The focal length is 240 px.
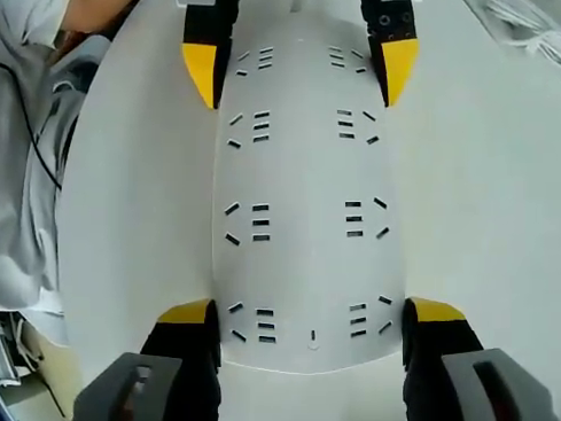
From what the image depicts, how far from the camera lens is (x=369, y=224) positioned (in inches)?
4.16

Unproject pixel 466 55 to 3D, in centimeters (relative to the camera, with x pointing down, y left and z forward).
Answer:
(-14.0, -16.1, 13.6)

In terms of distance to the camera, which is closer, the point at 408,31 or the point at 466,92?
the point at 408,31

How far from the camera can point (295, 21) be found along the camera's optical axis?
0.126 m

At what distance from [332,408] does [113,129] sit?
0.251 m

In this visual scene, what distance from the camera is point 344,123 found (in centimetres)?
11.3

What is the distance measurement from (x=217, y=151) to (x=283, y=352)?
0.103m

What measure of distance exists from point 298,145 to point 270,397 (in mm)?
145

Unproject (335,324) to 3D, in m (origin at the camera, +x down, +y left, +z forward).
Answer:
(0.049, -0.022, 0.095)

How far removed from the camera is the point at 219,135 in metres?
0.125

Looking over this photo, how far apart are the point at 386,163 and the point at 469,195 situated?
6.9 cm

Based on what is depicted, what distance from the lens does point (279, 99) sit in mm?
117

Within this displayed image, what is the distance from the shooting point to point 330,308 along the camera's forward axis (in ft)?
0.315

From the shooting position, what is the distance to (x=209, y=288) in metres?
0.129

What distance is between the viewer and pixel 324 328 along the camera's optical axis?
0.094 m

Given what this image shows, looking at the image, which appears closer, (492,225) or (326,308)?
(326,308)

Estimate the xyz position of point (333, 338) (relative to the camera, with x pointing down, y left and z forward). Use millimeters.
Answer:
(56, -21, 94)

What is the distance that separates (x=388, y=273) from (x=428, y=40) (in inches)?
7.61

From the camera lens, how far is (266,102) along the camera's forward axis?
0.118 meters
